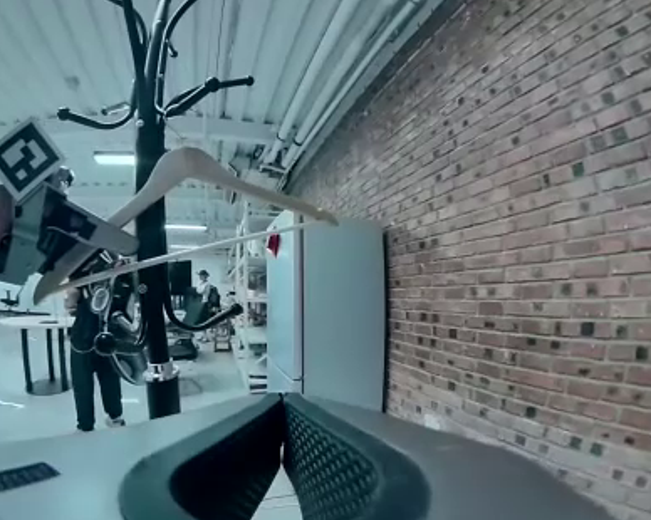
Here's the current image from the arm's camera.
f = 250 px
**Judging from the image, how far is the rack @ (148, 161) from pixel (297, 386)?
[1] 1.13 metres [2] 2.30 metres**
1

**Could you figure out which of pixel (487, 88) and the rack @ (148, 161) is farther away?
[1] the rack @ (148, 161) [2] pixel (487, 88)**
2

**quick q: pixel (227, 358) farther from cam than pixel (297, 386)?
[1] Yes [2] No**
1

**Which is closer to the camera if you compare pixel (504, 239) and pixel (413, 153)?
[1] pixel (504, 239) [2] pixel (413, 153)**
1

